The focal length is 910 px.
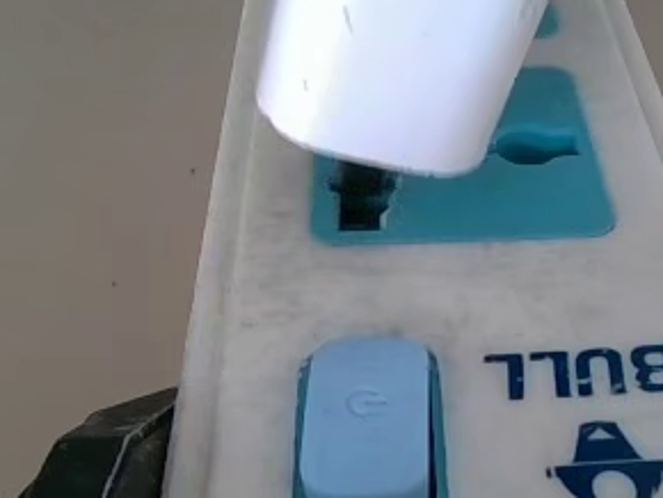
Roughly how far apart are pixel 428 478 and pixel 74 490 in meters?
0.029

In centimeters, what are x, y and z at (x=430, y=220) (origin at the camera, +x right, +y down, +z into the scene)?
(1.1, -0.3, 9.6)

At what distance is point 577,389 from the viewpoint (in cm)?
8.0

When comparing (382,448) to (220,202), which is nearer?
(382,448)

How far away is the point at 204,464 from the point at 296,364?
0.042 feet

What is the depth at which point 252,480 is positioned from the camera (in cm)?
7.6

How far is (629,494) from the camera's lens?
0.236 ft

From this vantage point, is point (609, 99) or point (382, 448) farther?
point (609, 99)

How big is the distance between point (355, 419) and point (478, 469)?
0.037 feet

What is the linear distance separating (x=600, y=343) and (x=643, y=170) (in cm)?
2.8

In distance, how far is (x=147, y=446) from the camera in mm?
81

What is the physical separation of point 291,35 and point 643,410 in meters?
0.047

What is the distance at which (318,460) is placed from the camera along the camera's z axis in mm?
74

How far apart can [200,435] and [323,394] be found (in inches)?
0.46

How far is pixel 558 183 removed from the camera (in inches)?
3.94

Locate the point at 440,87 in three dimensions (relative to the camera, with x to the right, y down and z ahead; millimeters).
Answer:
(10, -15, 84)

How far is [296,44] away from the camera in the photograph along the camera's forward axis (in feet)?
0.286

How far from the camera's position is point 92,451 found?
0.256 ft

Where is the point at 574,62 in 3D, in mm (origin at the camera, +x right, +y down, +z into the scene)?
(32, -24, 118)

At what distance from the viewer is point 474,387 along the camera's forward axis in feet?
0.266
